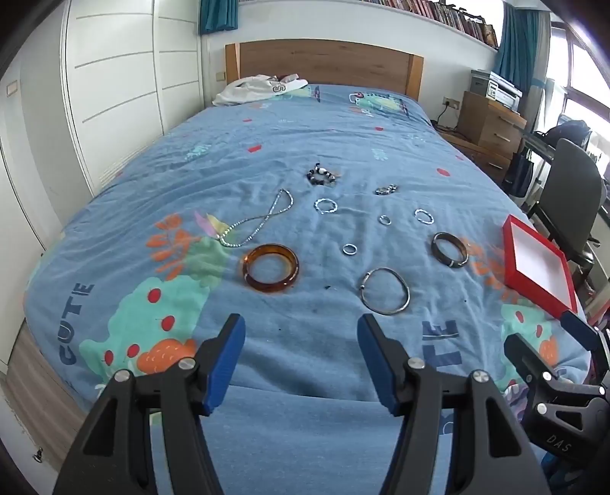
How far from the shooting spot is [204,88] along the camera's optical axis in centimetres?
156.8

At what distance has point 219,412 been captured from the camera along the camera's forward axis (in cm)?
17.5

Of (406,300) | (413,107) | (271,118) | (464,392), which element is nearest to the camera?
(464,392)

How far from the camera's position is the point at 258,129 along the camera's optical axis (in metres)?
0.73

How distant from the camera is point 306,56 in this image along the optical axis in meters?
1.31

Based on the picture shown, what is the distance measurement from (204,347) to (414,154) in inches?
31.11

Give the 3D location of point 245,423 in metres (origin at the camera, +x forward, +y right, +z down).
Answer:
(0.170, -0.051, 0.153)

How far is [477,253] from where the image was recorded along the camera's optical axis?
1.094 ft

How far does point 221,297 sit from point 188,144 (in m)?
0.65

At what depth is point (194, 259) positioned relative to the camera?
318 mm

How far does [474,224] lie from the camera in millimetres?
392

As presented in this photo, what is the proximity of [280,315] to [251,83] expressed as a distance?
1.59 meters

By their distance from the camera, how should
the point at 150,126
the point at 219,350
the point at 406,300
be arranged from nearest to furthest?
the point at 219,350
the point at 406,300
the point at 150,126

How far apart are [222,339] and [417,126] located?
1368 millimetres

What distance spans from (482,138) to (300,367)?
2.02 m

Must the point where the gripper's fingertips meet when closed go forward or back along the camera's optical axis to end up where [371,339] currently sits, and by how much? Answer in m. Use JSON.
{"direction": "back", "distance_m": 0.035}

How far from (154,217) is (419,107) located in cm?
168.9

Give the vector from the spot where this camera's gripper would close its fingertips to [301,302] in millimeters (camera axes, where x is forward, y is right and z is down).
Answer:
(148, 0, 21)

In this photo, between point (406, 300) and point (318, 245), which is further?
point (318, 245)

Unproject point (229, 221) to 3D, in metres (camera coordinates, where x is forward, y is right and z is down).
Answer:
(0.373, -0.120, -0.058)

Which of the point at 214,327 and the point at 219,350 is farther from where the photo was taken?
the point at 214,327

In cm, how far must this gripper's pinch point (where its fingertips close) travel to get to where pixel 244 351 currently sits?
13.2

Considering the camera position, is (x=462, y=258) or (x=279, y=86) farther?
(x=279, y=86)

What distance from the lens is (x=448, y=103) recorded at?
4.630ft

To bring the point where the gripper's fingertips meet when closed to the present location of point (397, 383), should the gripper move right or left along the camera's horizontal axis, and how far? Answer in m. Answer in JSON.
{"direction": "right", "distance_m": 0.032}

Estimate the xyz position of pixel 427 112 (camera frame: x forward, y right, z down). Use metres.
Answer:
(1.516, 1.081, -1.242)

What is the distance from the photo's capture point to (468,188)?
50.6 cm
